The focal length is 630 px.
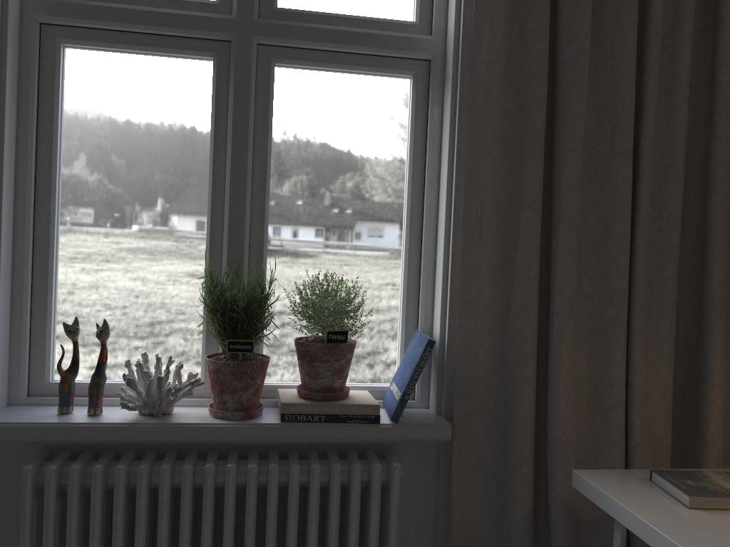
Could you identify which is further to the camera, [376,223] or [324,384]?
[376,223]

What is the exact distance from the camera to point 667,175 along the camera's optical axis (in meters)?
1.58

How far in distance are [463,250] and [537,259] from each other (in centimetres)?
18

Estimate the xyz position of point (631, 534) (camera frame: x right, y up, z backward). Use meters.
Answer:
(0.65, -0.64, -1.54)

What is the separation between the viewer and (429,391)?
5.54ft

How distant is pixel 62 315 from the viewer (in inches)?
62.5

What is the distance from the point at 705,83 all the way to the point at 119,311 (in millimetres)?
1613

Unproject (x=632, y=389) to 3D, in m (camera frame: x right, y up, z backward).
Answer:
(0.65, -0.29, -1.53)

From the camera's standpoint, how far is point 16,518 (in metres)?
1.47

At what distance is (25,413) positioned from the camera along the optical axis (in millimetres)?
1460

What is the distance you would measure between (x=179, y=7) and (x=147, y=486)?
115 centimetres

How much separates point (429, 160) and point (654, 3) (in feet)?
2.16

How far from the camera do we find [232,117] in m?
1.59

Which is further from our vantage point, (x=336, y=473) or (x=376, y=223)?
(x=376, y=223)

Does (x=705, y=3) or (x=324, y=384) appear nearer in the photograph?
(x=324, y=384)

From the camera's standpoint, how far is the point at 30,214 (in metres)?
1.52

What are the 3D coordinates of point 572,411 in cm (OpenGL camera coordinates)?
(50, -33, -151)

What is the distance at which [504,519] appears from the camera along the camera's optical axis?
1.53 metres

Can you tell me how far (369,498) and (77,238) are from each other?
0.96 m

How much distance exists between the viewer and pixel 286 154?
1.66m

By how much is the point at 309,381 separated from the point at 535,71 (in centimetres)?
91
